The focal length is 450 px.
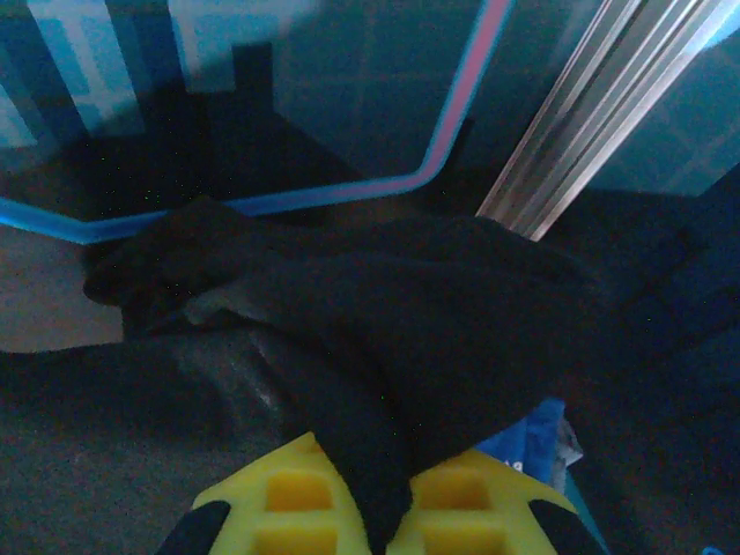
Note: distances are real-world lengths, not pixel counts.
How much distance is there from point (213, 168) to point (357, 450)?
0.644 feet

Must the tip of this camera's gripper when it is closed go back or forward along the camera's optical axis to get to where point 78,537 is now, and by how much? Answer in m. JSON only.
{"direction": "forward", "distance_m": 0.058}

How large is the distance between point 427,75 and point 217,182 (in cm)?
12.2

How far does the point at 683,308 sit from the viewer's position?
0.820 feet

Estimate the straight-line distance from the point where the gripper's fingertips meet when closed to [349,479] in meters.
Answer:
0.025

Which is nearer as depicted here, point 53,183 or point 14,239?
point 53,183

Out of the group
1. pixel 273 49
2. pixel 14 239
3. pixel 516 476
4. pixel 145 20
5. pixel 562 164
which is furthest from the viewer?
pixel 562 164

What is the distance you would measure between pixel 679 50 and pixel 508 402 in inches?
8.76

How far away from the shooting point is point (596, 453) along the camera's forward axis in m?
0.342

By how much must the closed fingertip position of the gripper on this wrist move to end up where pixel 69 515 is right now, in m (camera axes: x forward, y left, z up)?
(0.057, 0.102, -0.043)

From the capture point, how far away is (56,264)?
0.252 m

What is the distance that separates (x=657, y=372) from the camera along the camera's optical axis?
0.276m

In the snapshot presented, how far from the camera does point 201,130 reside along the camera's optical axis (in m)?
0.209

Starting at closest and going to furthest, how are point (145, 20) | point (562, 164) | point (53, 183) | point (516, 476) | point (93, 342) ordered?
1. point (516, 476)
2. point (145, 20)
3. point (53, 183)
4. point (562, 164)
5. point (93, 342)

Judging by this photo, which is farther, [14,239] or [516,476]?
[14,239]

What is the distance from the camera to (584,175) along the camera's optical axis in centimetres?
28.8

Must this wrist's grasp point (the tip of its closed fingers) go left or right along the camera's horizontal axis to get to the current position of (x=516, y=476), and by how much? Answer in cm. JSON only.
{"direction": "right", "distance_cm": 2.1}

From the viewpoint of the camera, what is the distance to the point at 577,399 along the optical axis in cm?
34.9

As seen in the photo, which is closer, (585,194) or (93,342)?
(585,194)

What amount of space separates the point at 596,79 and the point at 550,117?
0.033 meters

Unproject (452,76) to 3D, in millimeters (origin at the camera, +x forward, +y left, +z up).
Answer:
(231, -41, 105)

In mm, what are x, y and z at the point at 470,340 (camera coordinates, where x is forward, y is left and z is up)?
(91, -20, -12)

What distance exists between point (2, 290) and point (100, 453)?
0.173 meters

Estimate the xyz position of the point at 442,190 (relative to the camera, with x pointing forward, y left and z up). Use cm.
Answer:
(31.8, -4.9, 6.4)

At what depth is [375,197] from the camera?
29.9 cm

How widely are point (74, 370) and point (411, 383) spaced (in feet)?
0.442

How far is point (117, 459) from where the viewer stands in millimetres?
145
